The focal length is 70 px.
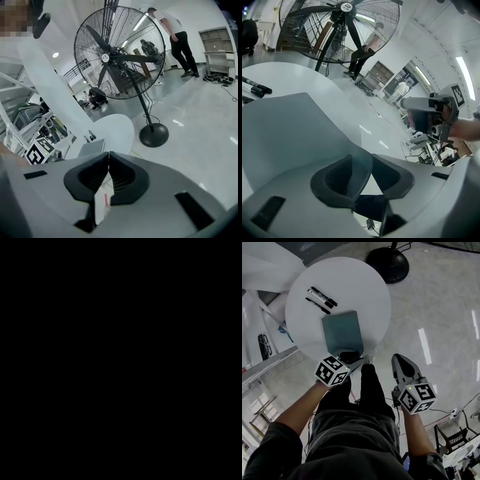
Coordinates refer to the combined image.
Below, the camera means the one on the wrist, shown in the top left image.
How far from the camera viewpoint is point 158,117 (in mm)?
1156

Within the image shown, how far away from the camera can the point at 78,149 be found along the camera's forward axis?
376 mm

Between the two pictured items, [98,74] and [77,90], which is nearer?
[98,74]

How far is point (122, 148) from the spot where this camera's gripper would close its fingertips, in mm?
162

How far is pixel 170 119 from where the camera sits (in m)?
1.02

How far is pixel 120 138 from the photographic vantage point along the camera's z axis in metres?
0.30

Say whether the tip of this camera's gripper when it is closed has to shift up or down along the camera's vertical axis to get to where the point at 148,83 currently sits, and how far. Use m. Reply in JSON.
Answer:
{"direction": "up", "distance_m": 0.315}

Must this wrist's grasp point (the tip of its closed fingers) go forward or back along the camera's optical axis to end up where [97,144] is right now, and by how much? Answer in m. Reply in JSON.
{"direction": "forward", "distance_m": 0.220}

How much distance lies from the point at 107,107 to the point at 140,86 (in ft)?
6.76

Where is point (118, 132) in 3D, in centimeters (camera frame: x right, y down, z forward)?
(-0.3, 6.6, 33.8)

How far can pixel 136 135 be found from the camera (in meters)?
1.09

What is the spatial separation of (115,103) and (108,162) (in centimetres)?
245.5

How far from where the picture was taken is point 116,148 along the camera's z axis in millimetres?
264

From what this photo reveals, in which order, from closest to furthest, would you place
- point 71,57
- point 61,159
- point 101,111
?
point 61,159 → point 101,111 → point 71,57

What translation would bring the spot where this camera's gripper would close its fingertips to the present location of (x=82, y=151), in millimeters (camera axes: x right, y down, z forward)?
(-167, 124, 217)

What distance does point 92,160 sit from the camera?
0.07m

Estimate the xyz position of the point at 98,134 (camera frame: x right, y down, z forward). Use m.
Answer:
(-0.123, 0.093, 0.413)

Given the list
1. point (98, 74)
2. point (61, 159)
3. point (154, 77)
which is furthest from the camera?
point (98, 74)

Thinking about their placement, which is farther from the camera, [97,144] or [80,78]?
[80,78]

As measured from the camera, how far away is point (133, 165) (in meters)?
0.07

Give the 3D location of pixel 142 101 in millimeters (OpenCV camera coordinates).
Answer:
(242, -177, 701)

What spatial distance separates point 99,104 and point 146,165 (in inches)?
114.77

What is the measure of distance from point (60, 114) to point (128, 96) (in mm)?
744

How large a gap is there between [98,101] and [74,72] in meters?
4.27

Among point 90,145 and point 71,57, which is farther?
point 71,57

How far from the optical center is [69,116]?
646 millimetres

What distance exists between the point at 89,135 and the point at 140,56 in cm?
62.0
